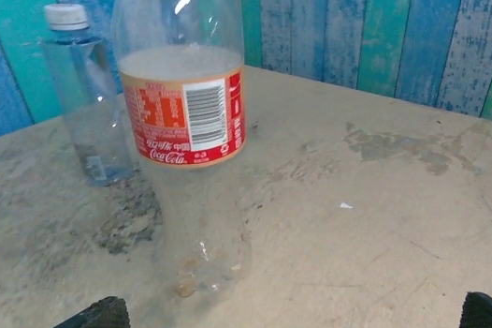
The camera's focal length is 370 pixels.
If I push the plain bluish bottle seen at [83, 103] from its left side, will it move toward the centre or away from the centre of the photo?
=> Toward the centre.
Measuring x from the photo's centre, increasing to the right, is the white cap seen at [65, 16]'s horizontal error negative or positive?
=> Negative.
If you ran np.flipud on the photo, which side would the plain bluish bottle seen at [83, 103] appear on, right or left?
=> Left.
